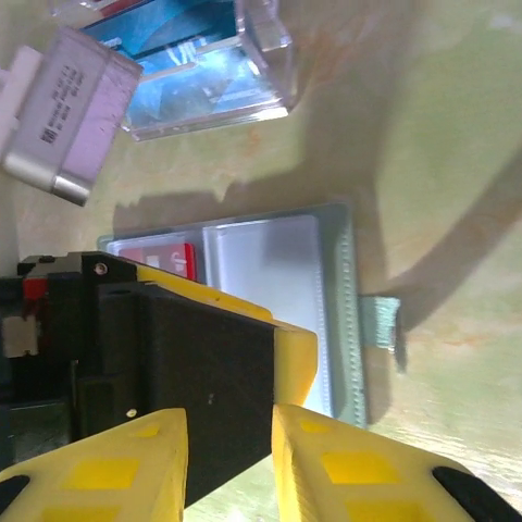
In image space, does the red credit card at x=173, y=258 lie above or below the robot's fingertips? above
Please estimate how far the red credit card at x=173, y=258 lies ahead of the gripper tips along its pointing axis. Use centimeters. 14.0 centimeters
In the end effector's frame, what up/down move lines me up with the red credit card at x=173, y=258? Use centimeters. 2.2 centimeters down
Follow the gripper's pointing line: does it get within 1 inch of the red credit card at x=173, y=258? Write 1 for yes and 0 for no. 0
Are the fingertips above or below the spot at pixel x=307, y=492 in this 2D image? above
